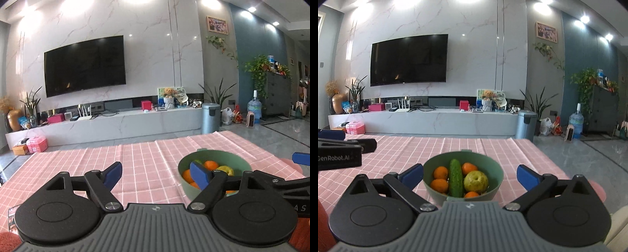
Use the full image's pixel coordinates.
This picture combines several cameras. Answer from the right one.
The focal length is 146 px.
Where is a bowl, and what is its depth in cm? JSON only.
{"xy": [492, 165], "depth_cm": 37.8}
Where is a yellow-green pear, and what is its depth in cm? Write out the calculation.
Position in the image: (476, 181)
Endpoints: (464, 179), (488, 184)
Apparent span = sqrt((488 - 464)^2 + (184 - 179)^2) = 25 px
Actual span: about 6.0 cm
Depth = focal length * actual span / apparent span = 146 * 6.0 / 25 = 35.0 cm
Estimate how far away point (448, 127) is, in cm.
189.1
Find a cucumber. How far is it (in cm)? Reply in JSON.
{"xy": [456, 179], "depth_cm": 34.5}
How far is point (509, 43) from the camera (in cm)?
180.6
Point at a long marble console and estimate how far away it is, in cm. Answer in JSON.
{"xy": [434, 122], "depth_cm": 185.6}
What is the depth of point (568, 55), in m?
1.852
